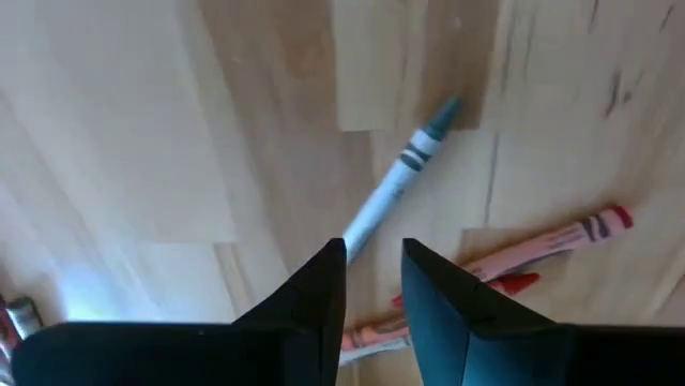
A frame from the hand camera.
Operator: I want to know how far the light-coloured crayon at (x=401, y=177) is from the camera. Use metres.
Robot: 0.116 m or so.
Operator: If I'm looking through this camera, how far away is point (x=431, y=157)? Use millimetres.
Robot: About 114 mm.
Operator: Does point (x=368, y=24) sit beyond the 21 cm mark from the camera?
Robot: nope
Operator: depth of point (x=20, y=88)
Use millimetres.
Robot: 109 mm.
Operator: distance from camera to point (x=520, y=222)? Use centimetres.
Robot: About 12.8 cm.
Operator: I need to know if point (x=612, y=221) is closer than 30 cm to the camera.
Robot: yep
